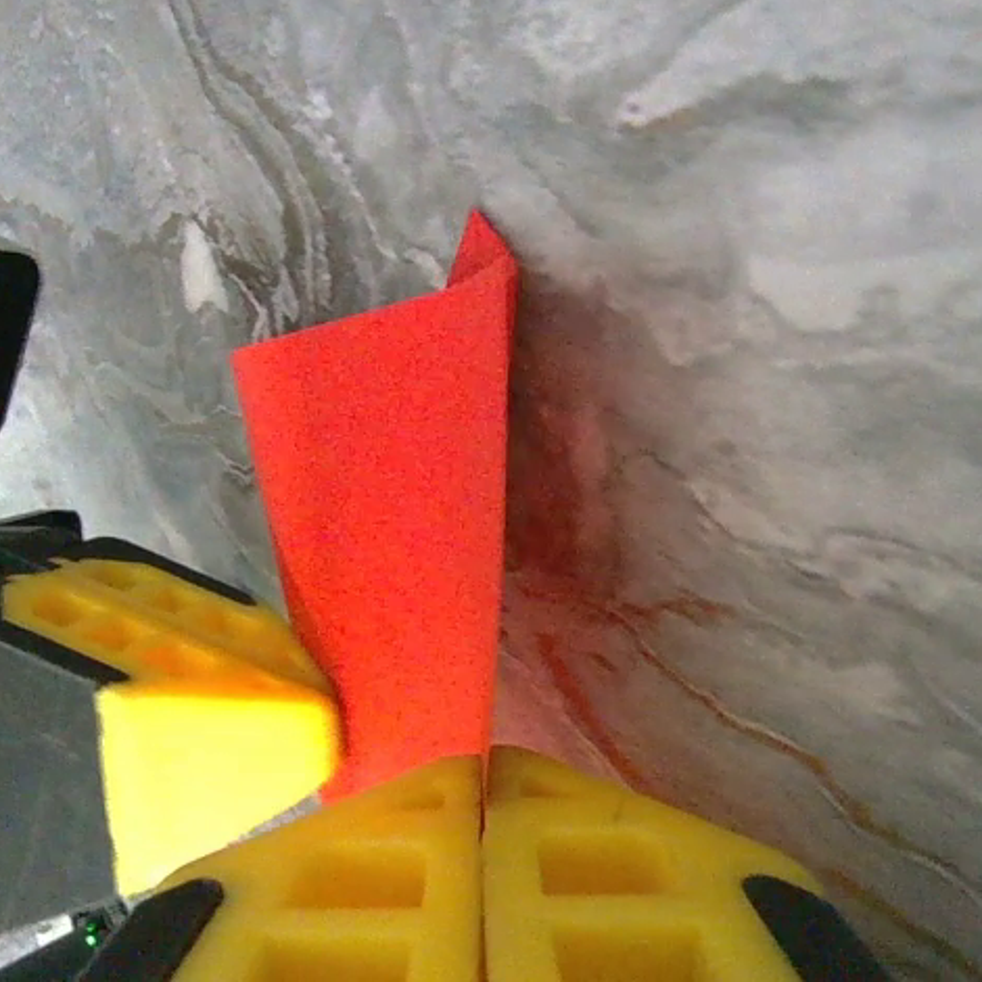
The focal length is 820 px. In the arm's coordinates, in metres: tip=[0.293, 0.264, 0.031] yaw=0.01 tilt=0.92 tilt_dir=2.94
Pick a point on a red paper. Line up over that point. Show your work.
Red paper: at (377, 412)
Spot straight below the gripper: (576, 743)
Error right in the image ≈ -0.034 m
Error up in the image ≈ 0.037 m
Image right, in the arm's axes = (cos(yaw), sin(yaw)) = (cos(0.01), sin(0.01)) = (1.000, 0.010)
Image up, in the arm's axes = (-sin(yaw), cos(yaw)) = (-0.010, 1.000)
Move = error right * image right + error up * image up = -0.034 * (1.000, 0.010) + 0.037 * (-0.010, 1.000) = (-0.034, 0.037) m
Goal = tip + move = (0.293, 0.264) + (-0.034, 0.037) = (0.259, 0.301) m
Length of the move = sqrt((-0.034)^2 + 0.037^2) = 0.050 m
Lined up to begin with (within 0.02 m)? 0.050 >= 0.02, so no
